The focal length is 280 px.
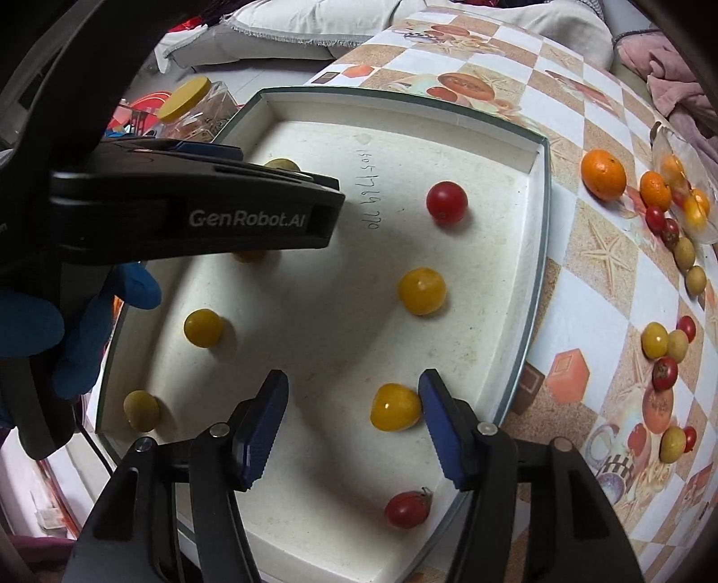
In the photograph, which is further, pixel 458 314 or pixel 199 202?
pixel 458 314

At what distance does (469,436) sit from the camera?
0.07 meters

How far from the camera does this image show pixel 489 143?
13.7 centimetres

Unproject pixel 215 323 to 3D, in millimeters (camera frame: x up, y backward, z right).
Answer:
(-9, -139, -76)

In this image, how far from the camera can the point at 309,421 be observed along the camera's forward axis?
129 mm

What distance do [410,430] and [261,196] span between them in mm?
116

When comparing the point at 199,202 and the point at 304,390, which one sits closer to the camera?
the point at 199,202

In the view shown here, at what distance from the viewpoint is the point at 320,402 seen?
0.428ft

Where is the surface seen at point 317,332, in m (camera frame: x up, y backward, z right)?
(-0.013, -0.139, -0.018)

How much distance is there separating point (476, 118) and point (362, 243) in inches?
4.22

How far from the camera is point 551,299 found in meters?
0.12

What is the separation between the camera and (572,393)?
110mm

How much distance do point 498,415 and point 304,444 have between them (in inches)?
3.67

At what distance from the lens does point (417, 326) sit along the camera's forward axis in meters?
0.13

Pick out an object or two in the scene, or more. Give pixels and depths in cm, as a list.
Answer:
- red tomato [447,202]: 12.5 cm
- yellow tomato [396,407]: 11.1 cm
- shallow white tray [536,215]: 11.6 cm

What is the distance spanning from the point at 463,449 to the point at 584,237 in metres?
0.16

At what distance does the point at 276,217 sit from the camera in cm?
6.9
